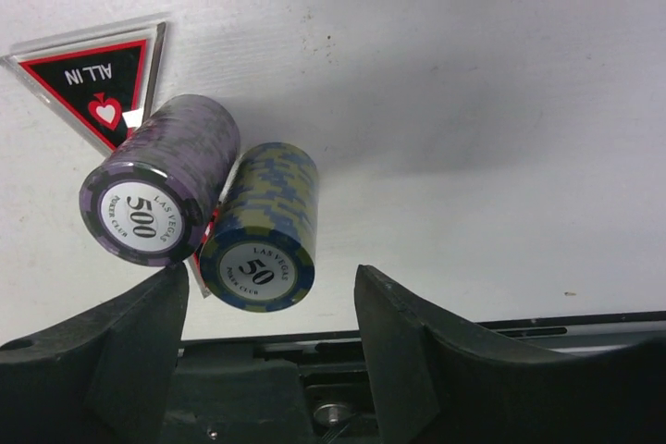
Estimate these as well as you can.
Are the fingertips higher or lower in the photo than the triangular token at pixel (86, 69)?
lower
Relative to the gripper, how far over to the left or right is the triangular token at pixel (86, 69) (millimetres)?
75 millimetres to the left
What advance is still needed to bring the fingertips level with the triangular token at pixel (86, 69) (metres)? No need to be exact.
0.07 metres
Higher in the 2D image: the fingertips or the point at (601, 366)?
the fingertips
